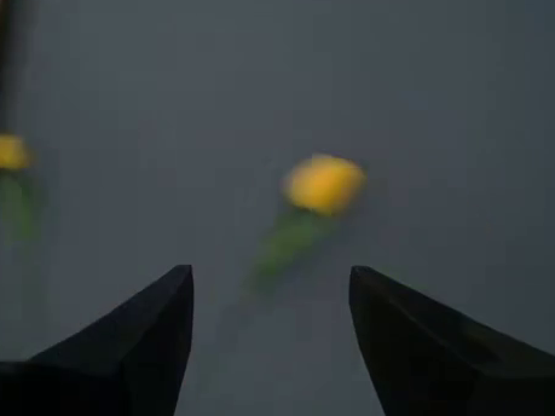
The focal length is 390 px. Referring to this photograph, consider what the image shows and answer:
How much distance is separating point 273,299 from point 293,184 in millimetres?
98

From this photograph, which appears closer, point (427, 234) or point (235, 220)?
point (427, 234)

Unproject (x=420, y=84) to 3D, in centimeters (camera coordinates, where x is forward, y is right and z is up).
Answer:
(30.2, 10.4, 9.2)

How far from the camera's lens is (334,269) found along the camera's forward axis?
0.31 m

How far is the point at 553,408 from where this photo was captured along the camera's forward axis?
50 millimetres

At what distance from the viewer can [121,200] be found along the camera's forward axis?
0.42 meters

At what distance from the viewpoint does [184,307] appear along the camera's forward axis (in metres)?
0.09

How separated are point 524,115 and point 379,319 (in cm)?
24.4

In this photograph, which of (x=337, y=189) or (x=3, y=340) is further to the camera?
(x=3, y=340)

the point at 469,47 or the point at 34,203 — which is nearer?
the point at 469,47

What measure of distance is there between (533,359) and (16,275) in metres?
0.58

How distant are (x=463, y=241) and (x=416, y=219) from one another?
33mm

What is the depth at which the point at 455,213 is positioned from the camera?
0.931 ft

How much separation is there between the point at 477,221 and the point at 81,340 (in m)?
0.27

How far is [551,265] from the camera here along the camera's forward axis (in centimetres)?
25.8

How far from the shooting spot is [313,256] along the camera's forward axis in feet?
1.06

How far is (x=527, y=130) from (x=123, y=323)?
287mm

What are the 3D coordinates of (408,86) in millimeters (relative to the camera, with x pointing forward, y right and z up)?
(306, 97, 91)

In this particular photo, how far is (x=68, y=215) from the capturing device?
454 millimetres

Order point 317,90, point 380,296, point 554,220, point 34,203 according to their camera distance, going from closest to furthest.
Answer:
point 380,296
point 554,220
point 317,90
point 34,203

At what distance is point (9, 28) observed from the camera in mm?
545

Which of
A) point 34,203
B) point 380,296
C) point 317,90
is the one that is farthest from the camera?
point 34,203

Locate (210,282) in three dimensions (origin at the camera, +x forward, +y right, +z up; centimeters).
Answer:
(35.9, -6.2, -6.9)
